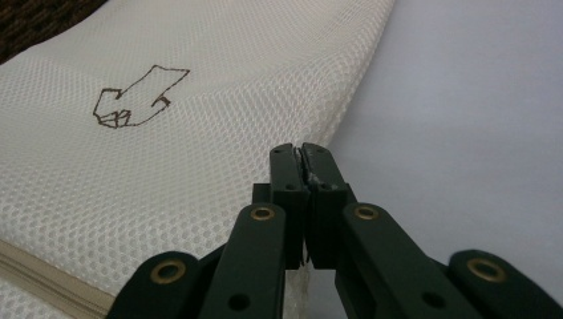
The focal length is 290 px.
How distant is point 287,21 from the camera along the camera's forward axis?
9.02 inches

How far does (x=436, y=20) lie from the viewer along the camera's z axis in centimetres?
18.6

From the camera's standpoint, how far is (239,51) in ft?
0.73

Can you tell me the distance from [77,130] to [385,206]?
19.7cm

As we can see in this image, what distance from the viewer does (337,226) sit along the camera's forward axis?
78 millimetres

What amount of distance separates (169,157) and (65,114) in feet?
0.35

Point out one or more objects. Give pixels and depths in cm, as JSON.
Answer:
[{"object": "bag", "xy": [201, 133], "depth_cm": 17.0}]

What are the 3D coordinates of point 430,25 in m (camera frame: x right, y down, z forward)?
(0.097, -0.087, 0.185)

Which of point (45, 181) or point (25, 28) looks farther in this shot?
point (25, 28)

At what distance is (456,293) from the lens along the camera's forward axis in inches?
1.95

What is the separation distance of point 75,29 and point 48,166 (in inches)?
8.19

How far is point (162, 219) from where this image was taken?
11.2 centimetres

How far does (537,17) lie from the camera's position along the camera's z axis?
0.17 m

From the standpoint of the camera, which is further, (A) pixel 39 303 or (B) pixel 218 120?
(B) pixel 218 120

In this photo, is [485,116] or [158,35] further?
[158,35]

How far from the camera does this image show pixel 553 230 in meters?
0.10

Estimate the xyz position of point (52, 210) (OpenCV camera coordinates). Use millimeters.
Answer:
(-100, 22, 125)

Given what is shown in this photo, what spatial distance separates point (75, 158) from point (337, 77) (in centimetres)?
16.0
